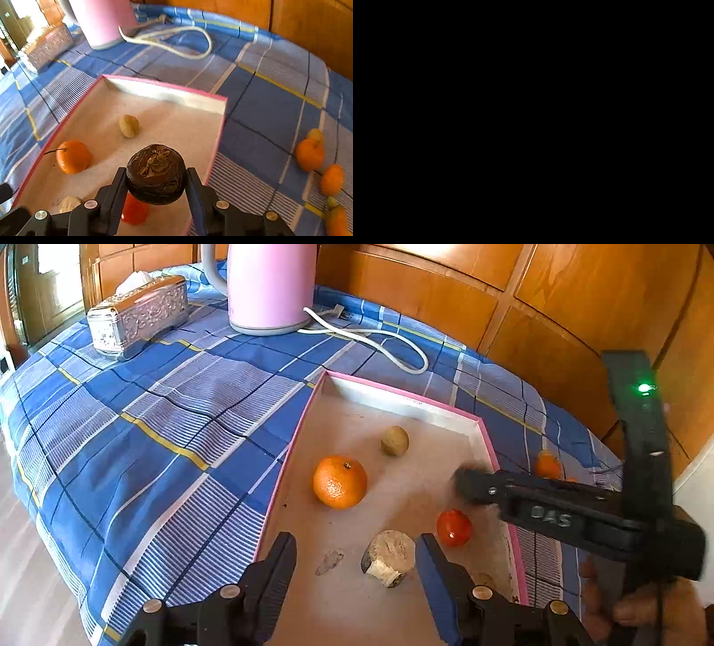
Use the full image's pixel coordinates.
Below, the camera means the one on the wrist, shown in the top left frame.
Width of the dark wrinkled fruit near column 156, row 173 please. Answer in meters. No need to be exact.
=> Looks like 0.04 m.
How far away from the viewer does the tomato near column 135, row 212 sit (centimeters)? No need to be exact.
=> It's about 14 cm away.
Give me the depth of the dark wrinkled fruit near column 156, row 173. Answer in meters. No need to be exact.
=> 0.10 m or so.
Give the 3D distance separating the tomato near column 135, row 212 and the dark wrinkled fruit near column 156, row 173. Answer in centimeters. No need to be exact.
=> Roughly 6 cm in a straight line.
